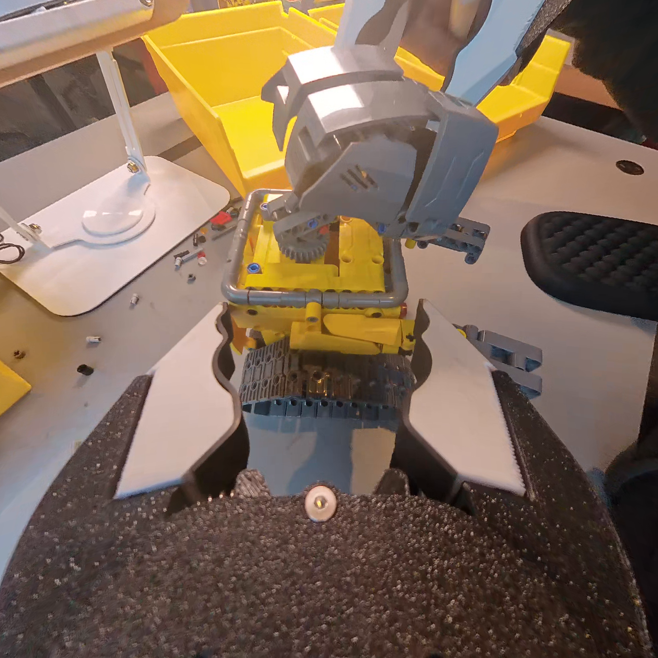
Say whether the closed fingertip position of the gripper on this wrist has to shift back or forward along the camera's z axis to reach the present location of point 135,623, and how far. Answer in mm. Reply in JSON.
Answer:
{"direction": "back", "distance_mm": 114}

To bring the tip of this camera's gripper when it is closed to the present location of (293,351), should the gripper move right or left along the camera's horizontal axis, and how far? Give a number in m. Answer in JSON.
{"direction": "left", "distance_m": 0.020}

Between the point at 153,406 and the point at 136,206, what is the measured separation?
340mm

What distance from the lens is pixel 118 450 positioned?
65mm

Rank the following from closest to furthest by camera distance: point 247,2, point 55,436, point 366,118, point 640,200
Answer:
point 366,118 < point 55,436 < point 640,200 < point 247,2

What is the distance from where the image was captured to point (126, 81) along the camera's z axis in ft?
5.75

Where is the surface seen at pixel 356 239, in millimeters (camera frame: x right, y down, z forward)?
(15, -48, 146)

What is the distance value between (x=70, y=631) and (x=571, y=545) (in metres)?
0.08

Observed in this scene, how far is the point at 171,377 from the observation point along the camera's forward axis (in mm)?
86

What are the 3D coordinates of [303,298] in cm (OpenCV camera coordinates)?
(-1.2, -1.4, 12.4)

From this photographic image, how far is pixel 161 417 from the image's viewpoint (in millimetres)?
73

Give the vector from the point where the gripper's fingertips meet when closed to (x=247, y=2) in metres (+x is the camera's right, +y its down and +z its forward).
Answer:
(-0.129, -0.503, 0.285)

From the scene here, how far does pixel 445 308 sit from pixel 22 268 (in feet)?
1.40

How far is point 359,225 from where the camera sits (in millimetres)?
152

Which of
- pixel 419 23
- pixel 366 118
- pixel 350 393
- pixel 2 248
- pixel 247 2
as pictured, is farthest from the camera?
pixel 247 2

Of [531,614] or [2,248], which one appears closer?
[531,614]

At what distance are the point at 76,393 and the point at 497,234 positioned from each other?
0.45m

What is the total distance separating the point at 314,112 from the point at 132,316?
0.25 meters

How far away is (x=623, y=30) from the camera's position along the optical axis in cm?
18.6

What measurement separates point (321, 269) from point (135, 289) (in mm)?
236

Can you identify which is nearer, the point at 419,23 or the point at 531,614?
the point at 531,614

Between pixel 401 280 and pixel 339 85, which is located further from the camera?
pixel 401 280

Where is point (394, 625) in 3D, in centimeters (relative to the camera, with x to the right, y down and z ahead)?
(0.9, 4.2, 3.9)

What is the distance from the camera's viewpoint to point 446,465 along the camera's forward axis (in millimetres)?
63

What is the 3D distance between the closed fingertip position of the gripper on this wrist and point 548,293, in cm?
26.0

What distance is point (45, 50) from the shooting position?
7.05 inches

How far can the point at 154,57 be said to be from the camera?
35.4 cm
